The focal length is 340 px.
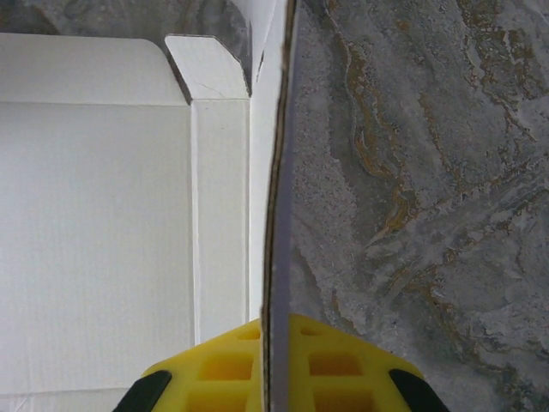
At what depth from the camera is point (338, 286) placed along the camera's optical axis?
0.764ft

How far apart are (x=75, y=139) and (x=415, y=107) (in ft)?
0.713

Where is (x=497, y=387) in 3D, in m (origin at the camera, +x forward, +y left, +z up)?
(0.254, -0.170, -0.139)

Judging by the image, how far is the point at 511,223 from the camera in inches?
9.44

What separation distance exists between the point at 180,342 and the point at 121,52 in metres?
0.186

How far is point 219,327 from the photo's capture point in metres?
0.222

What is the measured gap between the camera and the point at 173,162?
0.681 ft

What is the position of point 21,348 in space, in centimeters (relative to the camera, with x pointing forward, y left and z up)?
(21.2, 16.3, -9.1)

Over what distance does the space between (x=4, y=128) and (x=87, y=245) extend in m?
0.084

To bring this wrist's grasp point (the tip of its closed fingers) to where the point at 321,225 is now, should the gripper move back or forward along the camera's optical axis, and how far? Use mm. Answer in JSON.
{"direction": "forward", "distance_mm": 133}

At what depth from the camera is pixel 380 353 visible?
0.069 m

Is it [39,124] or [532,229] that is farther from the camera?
[532,229]

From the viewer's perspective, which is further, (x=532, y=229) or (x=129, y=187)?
(x=532, y=229)

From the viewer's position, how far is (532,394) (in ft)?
0.845

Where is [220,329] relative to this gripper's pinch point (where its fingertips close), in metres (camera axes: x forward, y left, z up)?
(0.128, 0.037, -0.046)

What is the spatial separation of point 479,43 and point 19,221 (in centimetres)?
31.8

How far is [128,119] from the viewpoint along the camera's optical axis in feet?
0.663

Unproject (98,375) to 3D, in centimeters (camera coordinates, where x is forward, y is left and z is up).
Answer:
(22.1, 11.8, -11.3)

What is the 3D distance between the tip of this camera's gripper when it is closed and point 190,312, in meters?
0.144

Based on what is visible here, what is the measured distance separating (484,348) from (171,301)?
23.2 centimetres

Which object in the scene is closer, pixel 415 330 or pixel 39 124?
pixel 39 124

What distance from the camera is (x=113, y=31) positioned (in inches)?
7.89

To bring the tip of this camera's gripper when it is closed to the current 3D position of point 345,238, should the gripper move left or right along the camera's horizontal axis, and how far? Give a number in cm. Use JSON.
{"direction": "right", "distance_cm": 4.6}

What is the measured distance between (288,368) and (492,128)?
0.239 meters

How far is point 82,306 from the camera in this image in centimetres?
21.3
